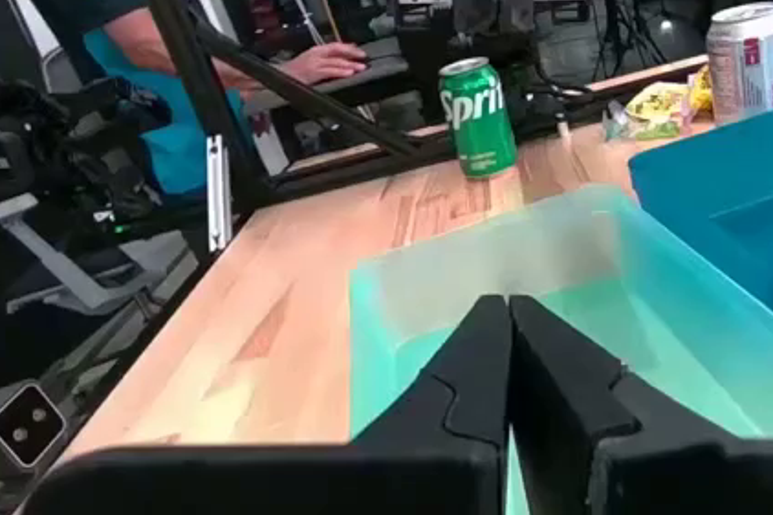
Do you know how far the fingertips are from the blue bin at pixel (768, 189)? Roughly 41.5 cm
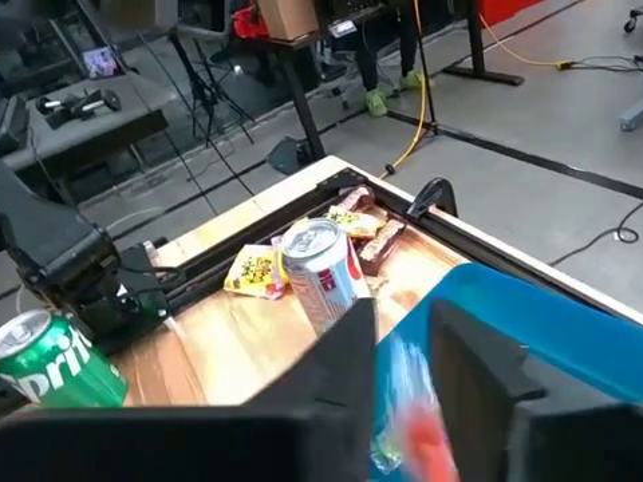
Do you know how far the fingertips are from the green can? Roughly 40.1 cm
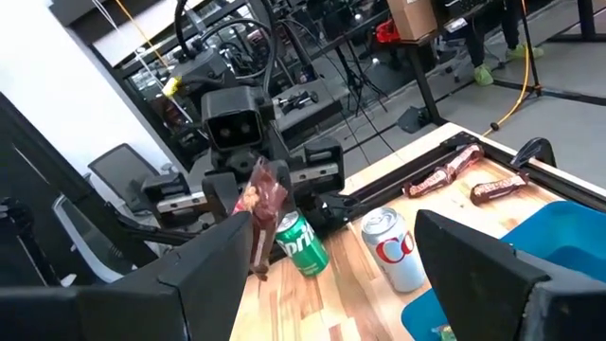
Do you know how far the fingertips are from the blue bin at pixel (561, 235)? Roughly 42.8 cm
